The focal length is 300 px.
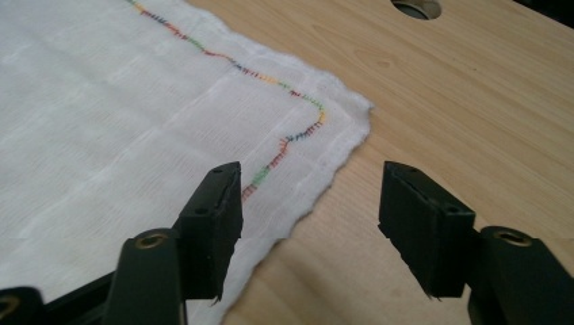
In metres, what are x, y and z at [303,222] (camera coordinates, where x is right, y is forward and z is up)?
(0.009, 0.152, -0.031)

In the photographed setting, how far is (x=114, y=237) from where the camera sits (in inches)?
5.32

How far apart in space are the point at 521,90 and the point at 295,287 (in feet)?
0.765

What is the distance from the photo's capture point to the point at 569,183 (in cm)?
18.9

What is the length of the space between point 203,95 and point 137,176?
0.064 m

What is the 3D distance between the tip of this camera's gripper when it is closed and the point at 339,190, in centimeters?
5.6

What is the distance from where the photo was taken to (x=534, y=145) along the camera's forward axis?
20.2 centimetres

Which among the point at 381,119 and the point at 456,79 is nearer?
the point at 381,119

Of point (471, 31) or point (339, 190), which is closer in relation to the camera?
point (339, 190)

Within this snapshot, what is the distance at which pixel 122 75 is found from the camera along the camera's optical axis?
18.2 centimetres

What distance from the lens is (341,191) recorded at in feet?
0.537

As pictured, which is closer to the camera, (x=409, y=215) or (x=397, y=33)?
(x=409, y=215)

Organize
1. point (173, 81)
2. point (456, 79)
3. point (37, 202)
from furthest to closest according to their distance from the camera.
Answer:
point (456, 79), point (173, 81), point (37, 202)

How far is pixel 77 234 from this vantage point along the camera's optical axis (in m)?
0.133

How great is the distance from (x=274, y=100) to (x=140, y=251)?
142 mm

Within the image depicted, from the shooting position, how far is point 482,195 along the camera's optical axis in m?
0.175

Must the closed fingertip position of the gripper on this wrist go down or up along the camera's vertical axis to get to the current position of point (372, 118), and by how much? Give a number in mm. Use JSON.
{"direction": "up", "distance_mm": 35}

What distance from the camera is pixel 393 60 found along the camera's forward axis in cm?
22.5

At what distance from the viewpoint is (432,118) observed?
201 millimetres

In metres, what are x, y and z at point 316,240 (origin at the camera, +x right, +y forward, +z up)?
(0.015, 0.148, -0.039)

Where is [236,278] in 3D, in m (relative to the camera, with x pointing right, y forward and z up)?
(-0.023, 0.134, -0.053)

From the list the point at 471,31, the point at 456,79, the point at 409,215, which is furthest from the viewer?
the point at 471,31

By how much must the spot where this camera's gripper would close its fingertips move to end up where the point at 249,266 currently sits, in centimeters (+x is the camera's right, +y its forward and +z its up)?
(-2.6, 2.5, -4.2)

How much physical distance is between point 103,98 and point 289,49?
12.5cm

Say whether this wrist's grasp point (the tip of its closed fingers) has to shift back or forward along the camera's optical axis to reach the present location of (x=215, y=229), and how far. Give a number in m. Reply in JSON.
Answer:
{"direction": "back", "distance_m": 0.044}

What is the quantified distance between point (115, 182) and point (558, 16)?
42.9 centimetres

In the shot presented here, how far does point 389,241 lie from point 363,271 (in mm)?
22
